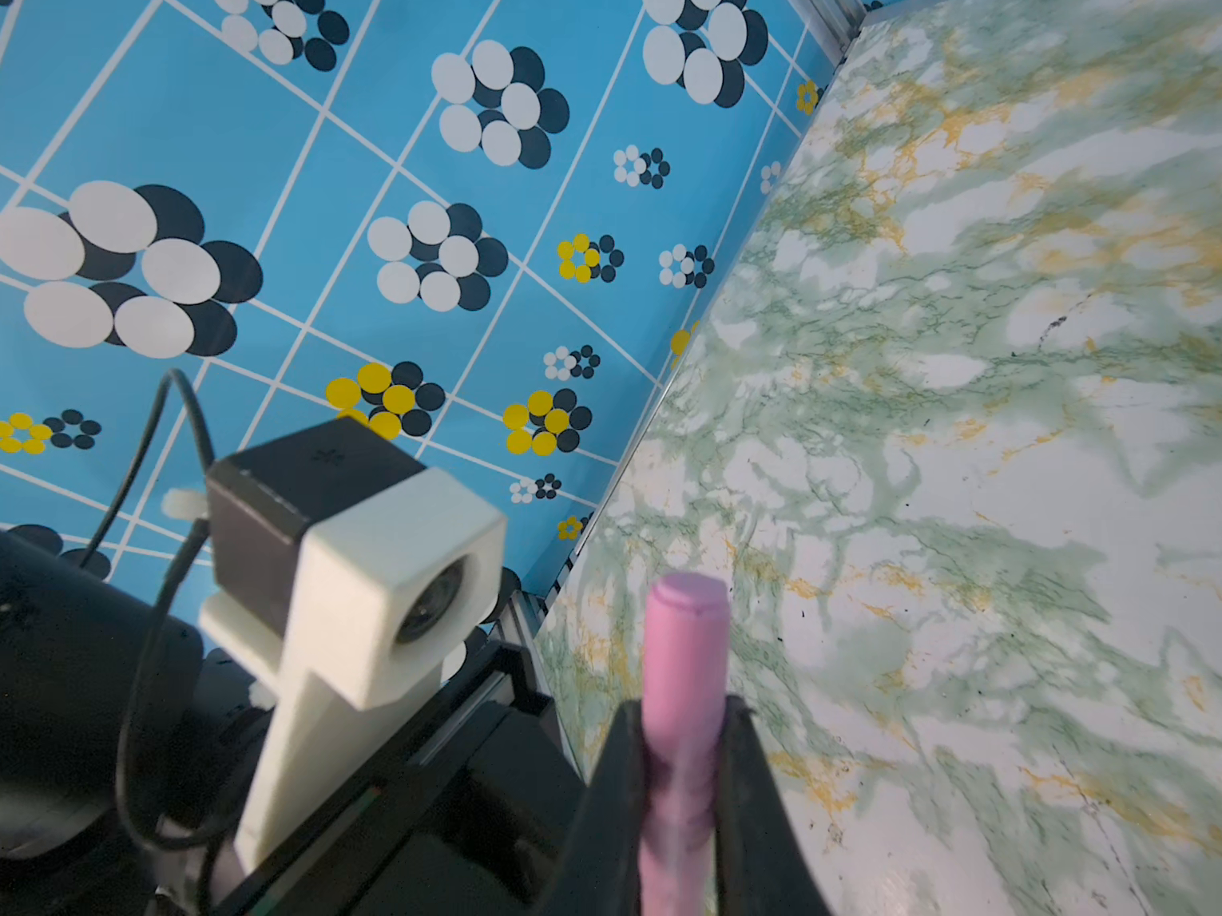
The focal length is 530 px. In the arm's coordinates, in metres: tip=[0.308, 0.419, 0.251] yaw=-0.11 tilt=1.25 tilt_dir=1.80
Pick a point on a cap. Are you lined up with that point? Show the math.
Cap: pixel (687, 622)
Going straight down, the gripper lands at: (1062, 792)
Error right in the picture ~ 0.024 m, ignoring height (the point only appears left of the landing spot because of the viewpoint)
Error up in the picture ~ 0.008 m
Picture right, in the arm's axes = (cos(yaw), sin(yaw)) = (cos(-0.11), sin(-0.11)) = (0.994, -0.110)
Picture up, in the arm's axes = (-sin(yaw), cos(yaw)) = (0.110, 0.994)
Move = error right * picture right + error up * picture up = 0.024 * (0.994, -0.110) + 0.008 * (0.110, 0.994) = (0.025, 0.005) m
Goal = tip + move = (0.308, 0.419) + (0.025, 0.005) = (0.333, 0.424) m
Distance to move = sqrt(0.025**2 + 0.005**2) = 0.025 m
Lined up (within 0.02 m)? 0.025 >= 0.02, so no
